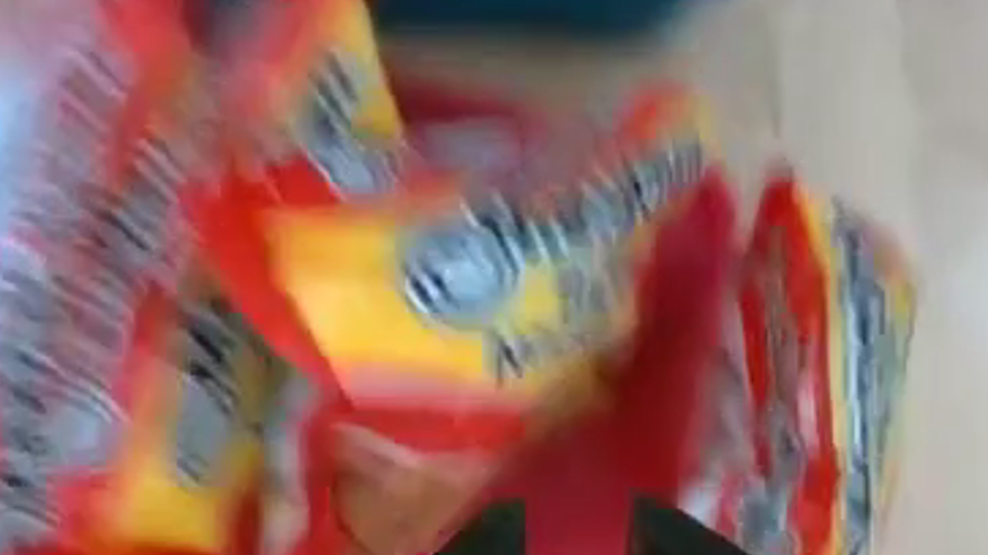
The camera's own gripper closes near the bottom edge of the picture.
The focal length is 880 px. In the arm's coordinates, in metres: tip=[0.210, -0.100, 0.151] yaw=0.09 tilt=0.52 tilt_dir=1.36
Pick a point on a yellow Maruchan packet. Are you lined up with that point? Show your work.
Yellow Maruchan packet: pixel (194, 452)
Going straight down, the gripper lands at: (435, 517)
Offset right in the picture ≈ -0.057 m
Offset up in the picture ≈ 0.013 m
Picture right, in the arm's axes = (cos(yaw), sin(yaw)) = (cos(0.09), sin(0.09)) = (0.996, 0.090)
Picture up, in the arm's axes = (-sin(yaw), cos(yaw)) = (-0.090, 0.996)
Move = offset right × picture right + offset up × picture up = -0.057 × (0.996, 0.090) + 0.013 × (-0.090, 0.996) = (-0.058, 0.008) m
Goal = tip + move = (0.210, -0.100) + (-0.058, 0.008) = (0.152, -0.092) m
Length of the move = √((-0.058)² + 0.008²) = 0.059 m
Lined up (within 0.02 m)? 0.059 ≥ 0.02, so no
